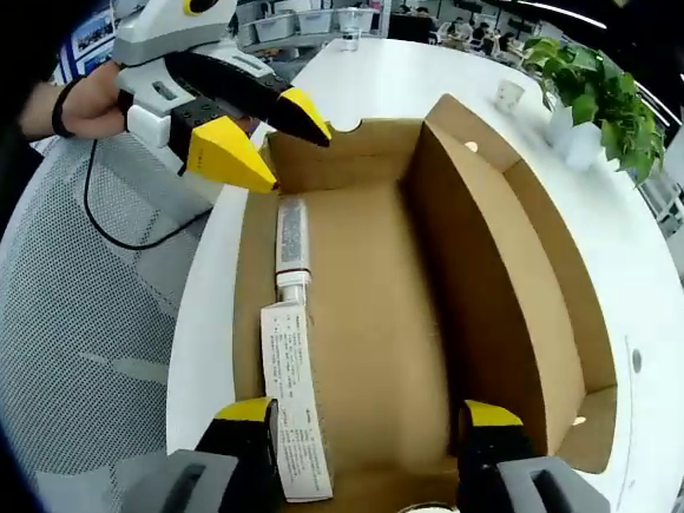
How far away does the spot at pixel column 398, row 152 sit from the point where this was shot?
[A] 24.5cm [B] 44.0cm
A
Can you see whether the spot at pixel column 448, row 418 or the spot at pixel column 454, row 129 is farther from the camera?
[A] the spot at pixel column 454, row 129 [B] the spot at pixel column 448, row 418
A
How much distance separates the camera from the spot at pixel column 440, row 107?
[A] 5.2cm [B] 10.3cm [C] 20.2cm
C
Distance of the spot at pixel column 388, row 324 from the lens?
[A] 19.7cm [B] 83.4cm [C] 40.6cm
A
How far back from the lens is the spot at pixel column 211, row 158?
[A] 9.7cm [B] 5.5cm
A
